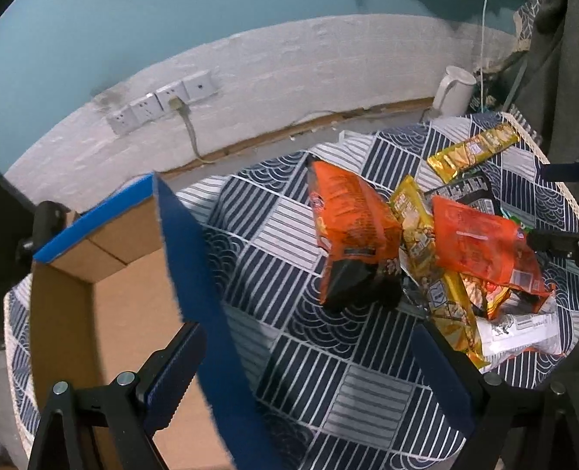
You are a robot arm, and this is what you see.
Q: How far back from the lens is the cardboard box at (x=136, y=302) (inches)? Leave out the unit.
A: 11.4
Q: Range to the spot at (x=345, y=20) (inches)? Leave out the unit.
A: 22.2
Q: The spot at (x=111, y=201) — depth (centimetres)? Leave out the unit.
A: 22.2
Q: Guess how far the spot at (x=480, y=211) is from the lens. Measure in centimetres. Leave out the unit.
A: 22.9
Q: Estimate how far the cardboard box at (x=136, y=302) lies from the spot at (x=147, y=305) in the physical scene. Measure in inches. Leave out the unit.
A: 0.8
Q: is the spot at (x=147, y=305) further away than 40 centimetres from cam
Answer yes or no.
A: no
